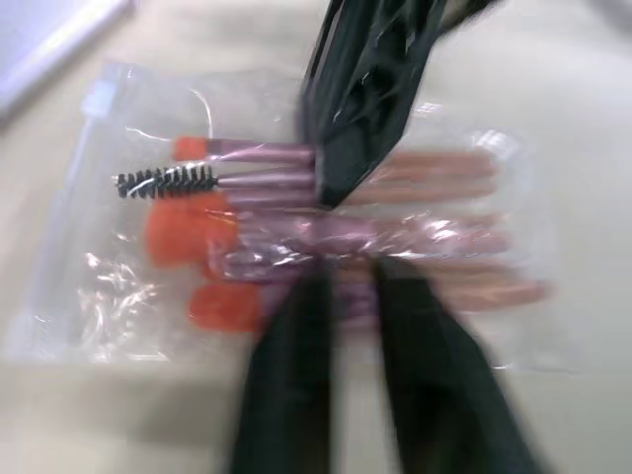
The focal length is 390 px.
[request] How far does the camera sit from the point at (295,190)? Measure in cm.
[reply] about 11 cm
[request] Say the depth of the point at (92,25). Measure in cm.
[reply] about 18 cm
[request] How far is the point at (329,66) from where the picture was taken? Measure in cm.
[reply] about 11 cm
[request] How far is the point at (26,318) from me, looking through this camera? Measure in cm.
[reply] about 11 cm
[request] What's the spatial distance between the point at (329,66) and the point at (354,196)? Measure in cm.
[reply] about 4 cm
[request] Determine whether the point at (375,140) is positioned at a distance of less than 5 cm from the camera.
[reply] no
